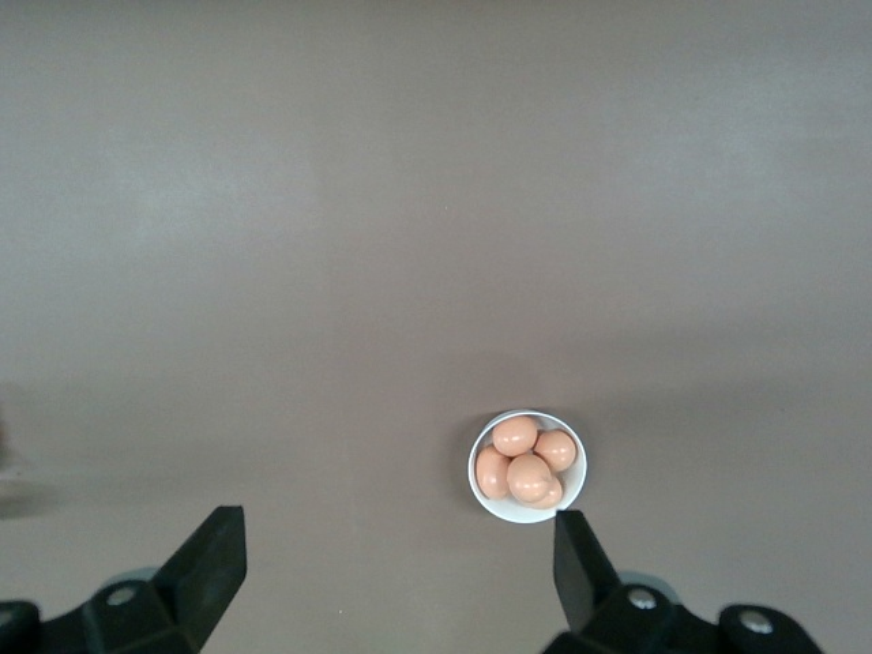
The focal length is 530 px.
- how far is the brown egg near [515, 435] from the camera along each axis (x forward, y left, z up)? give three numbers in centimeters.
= [51.9, -7.5, -10.4]
